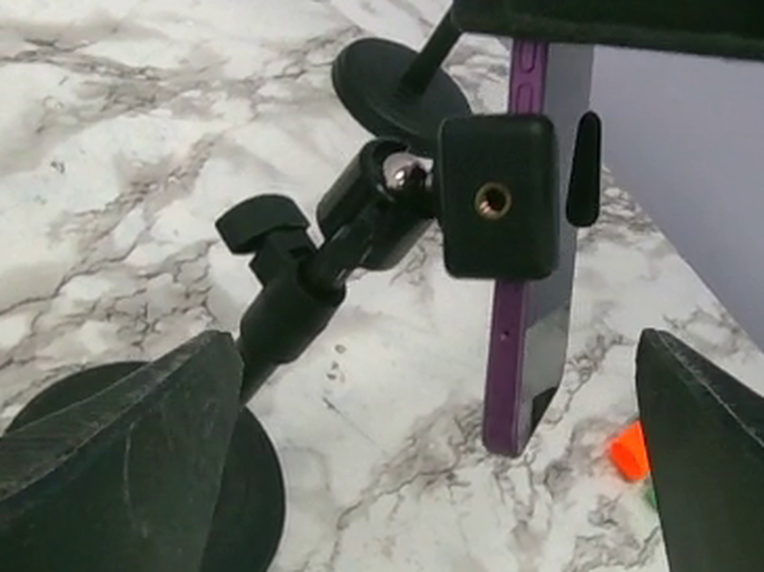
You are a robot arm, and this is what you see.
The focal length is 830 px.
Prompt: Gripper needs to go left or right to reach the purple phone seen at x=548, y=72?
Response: Right

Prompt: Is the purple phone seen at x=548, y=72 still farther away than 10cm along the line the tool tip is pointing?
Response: No

